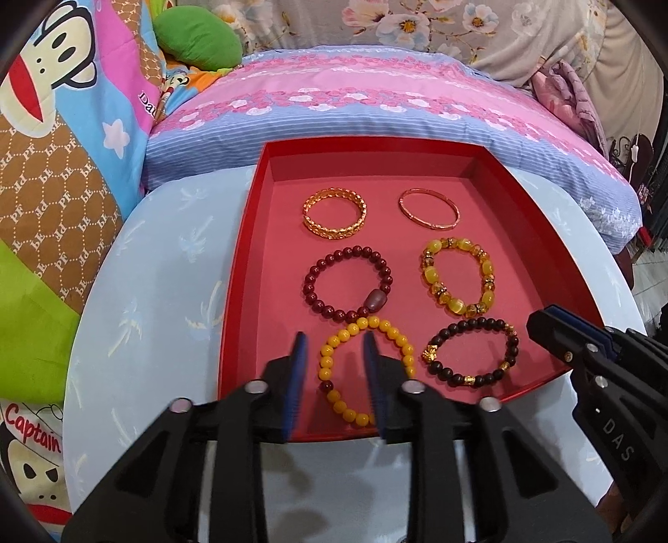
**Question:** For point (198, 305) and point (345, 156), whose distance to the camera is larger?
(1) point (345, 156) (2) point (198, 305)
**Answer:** 1

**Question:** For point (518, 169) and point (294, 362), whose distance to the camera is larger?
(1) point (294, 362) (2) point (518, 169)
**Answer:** 2

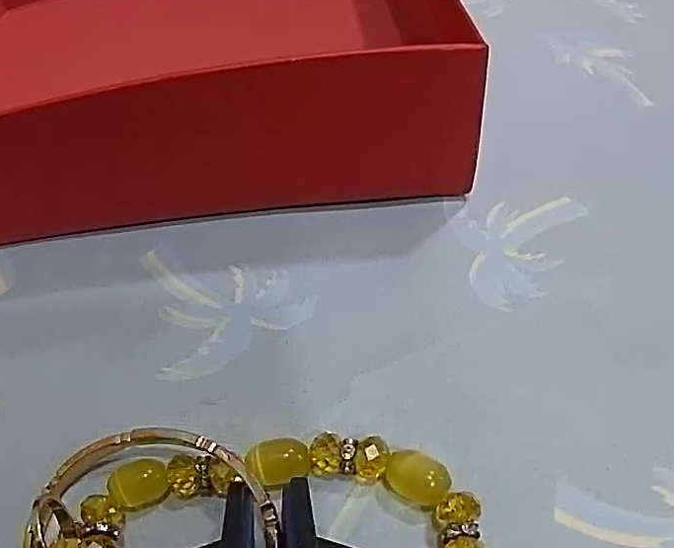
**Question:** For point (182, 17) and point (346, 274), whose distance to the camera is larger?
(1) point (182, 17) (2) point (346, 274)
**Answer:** 1

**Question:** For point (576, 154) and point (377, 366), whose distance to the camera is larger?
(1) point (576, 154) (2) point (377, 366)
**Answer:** 1

